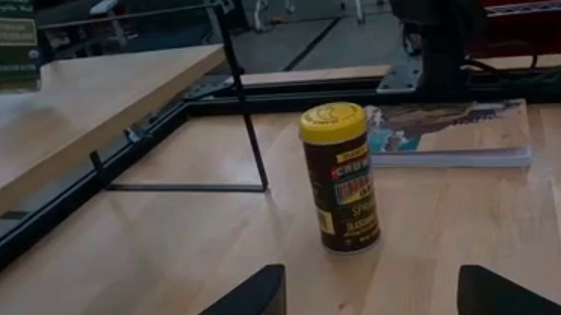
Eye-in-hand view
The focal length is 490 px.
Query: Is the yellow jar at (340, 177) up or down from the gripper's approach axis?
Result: Down.
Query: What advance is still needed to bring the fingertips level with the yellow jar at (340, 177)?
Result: Roughly 24.5 centimeters.
